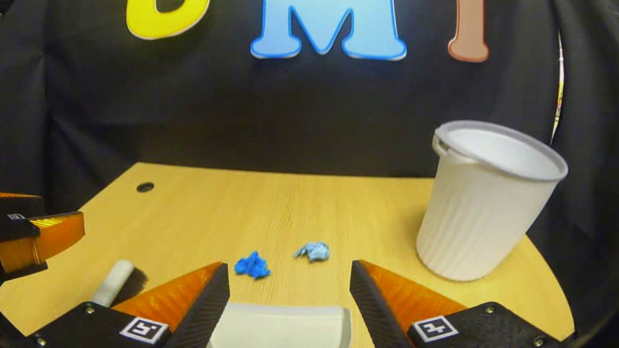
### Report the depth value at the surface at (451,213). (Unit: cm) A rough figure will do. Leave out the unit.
29

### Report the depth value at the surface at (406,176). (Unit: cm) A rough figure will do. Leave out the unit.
58

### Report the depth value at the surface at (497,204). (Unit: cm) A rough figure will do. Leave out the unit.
23

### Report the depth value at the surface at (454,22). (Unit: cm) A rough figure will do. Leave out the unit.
37

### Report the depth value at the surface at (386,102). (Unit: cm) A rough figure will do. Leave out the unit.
48

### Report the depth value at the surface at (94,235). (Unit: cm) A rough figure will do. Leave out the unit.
35

